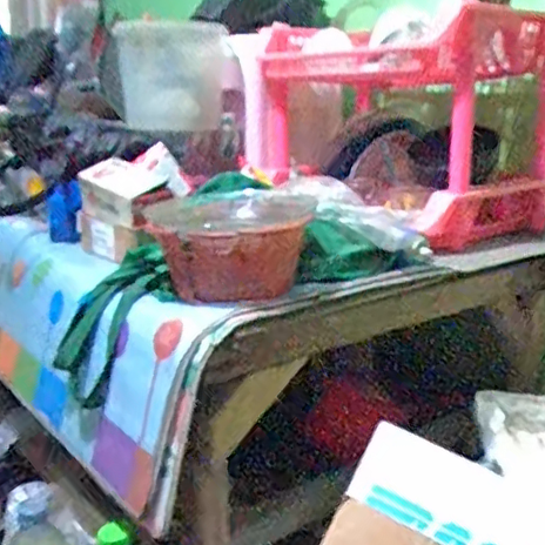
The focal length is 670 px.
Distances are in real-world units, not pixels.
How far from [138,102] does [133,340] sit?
53.9 cm

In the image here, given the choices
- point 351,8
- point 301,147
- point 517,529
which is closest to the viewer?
point 517,529

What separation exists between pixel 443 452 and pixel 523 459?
28.9 cm

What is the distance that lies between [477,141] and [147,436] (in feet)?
2.063

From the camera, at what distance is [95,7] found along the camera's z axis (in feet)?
6.165

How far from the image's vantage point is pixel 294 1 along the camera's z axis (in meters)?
1.381

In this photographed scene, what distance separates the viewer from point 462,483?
747 mm

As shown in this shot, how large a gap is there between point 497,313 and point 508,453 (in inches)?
8.41

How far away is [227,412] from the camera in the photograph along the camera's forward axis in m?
0.782

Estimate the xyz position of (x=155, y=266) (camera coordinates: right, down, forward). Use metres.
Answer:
(-0.155, -0.009, 0.893)

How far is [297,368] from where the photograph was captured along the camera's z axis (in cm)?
83.2

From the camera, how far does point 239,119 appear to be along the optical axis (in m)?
1.274

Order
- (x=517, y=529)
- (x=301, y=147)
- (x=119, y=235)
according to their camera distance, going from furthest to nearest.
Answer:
(x=301, y=147) > (x=119, y=235) > (x=517, y=529)

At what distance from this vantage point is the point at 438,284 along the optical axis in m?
0.952

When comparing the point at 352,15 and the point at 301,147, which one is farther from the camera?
the point at 301,147

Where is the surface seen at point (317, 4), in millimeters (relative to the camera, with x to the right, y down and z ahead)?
(96, -568, 1398)

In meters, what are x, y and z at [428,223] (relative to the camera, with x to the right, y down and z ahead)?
(0.226, -0.071, 0.962)

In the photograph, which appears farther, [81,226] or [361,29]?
[361,29]

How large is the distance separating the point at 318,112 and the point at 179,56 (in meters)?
0.299

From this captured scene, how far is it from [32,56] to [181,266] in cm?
127.9

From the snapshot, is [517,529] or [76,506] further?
[76,506]

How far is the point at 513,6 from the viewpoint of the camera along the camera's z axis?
1.016 m

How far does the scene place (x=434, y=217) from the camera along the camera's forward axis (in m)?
0.966
